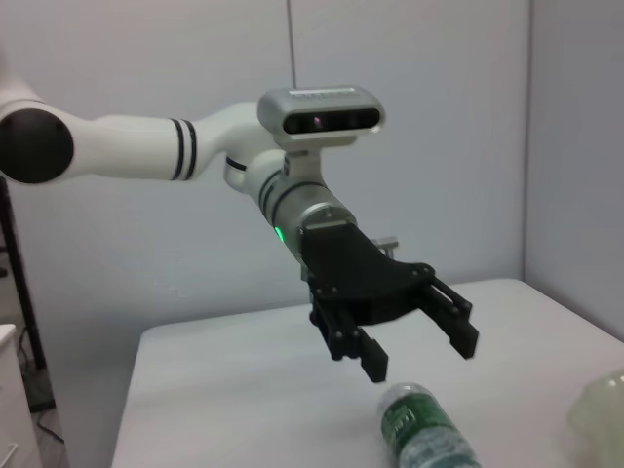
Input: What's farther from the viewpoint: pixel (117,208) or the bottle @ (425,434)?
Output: Of pixel (117,208) and the bottle @ (425,434), the one farther from the camera is pixel (117,208).
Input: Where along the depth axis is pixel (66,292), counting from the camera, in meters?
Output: Looking through the camera, pixel (66,292) is about 0.858 m away.
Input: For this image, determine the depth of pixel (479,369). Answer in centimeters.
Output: Measured from the camera, pixel (479,369) is 68.7 cm away.
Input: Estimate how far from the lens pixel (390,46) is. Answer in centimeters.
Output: In this image, the depth of pixel (390,46) is roughly 83.7 cm.
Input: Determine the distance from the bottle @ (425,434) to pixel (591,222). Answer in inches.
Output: The 3D distance between the bottle @ (425,434) and pixel (591,222) comes to 17.1 in.
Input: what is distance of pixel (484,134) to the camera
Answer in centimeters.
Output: The camera sees pixel (484,134) at a depth of 90.2 cm.
